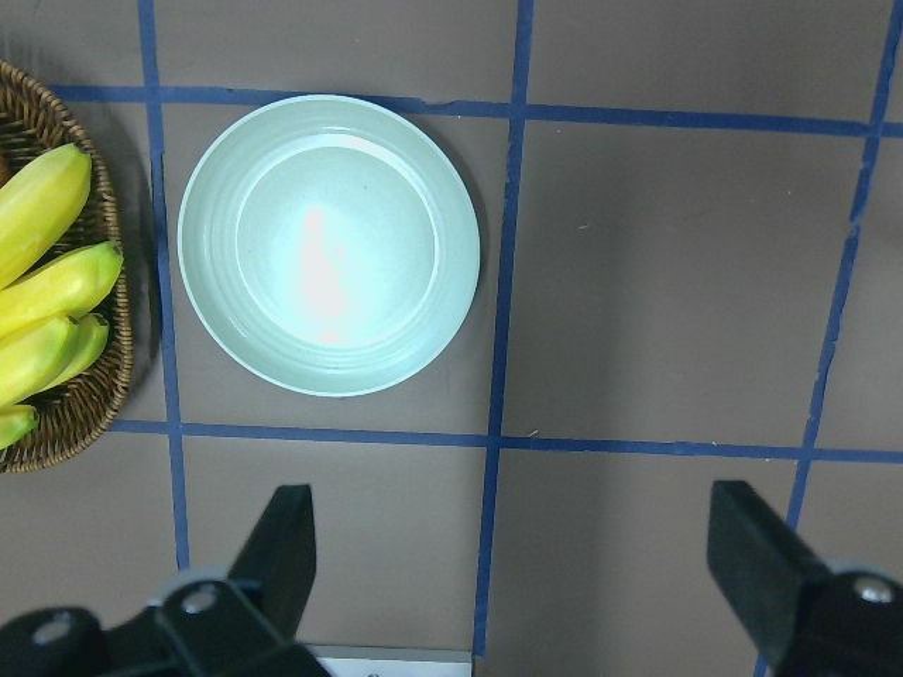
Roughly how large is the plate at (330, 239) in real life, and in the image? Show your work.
Real span ~ 19.6 cm
Opposite edges: (178, 246), (479, 246)
Span in the image = 479 - 178 = 301 px
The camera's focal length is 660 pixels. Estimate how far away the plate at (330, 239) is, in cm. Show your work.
Depth = focal length * real span / span in the image = 660 * 19.6 / 301 = 43.0 cm
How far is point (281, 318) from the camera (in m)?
0.460
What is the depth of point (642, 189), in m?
0.447
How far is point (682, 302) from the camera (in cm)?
46.8
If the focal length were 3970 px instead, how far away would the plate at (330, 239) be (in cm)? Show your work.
Depth = focal length * real span / span in the image = 3970 * 19.6 / 301 = 258.5 cm
